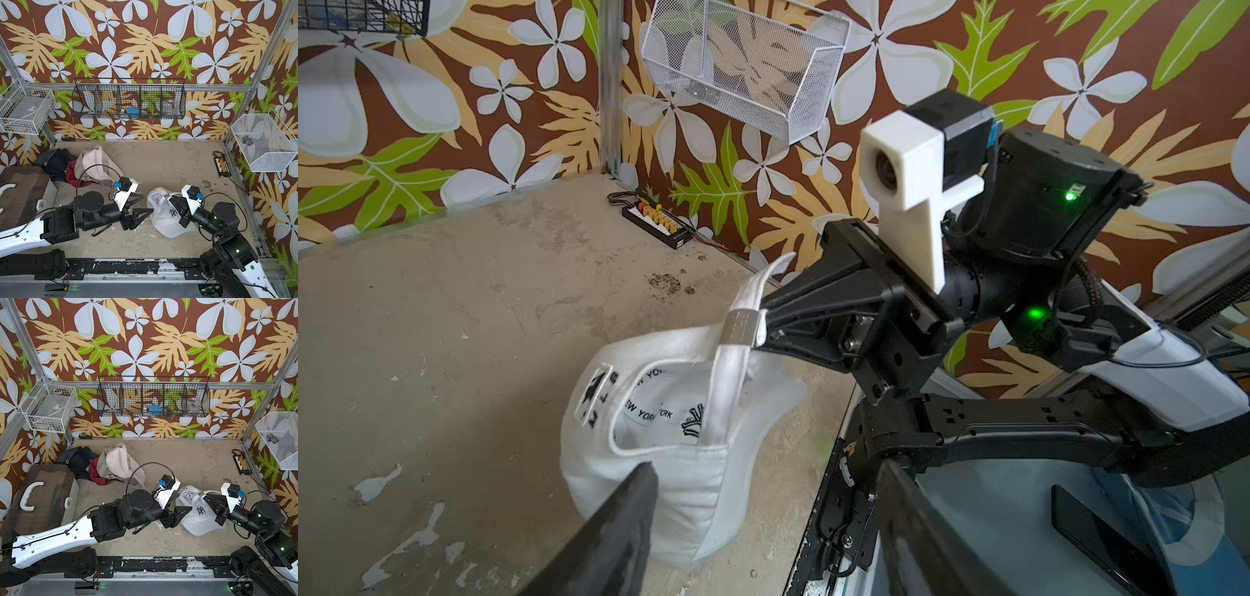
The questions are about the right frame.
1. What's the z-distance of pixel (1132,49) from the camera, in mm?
373
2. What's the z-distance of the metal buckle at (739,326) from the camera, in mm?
164
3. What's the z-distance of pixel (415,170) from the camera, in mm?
518
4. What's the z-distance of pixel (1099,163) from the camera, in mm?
180
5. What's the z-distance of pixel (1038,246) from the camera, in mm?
198
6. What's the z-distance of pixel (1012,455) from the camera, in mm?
368
